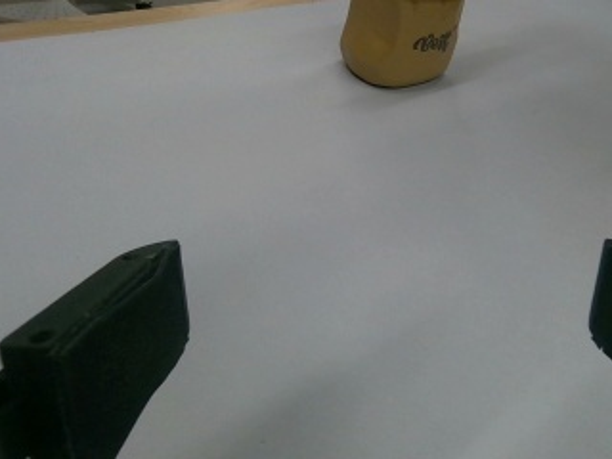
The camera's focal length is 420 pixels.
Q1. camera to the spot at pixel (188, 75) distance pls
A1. Close to 294 mm.

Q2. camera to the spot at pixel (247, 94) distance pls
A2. Close to 280 mm.

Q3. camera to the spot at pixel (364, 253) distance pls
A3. Close to 184 mm.

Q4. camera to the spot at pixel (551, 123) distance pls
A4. Close to 273 mm.

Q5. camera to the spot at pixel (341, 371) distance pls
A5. Close to 145 mm.

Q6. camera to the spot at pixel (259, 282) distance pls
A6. Close to 172 mm.

